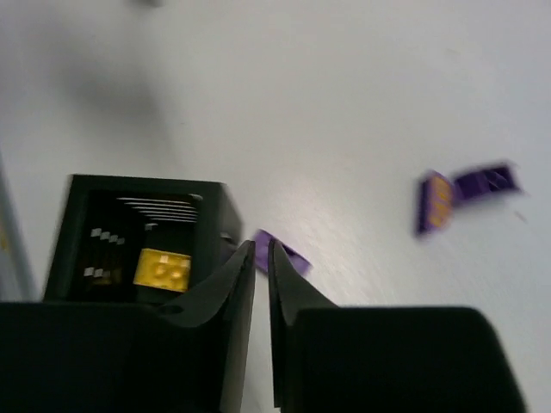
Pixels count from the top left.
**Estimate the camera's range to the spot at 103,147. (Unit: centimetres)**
37.5

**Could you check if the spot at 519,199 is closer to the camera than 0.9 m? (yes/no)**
Yes

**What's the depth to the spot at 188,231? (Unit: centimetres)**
32.8

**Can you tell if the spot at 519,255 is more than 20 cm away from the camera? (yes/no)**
Yes

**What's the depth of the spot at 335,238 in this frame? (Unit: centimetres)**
34.7

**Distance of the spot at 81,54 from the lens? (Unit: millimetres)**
407

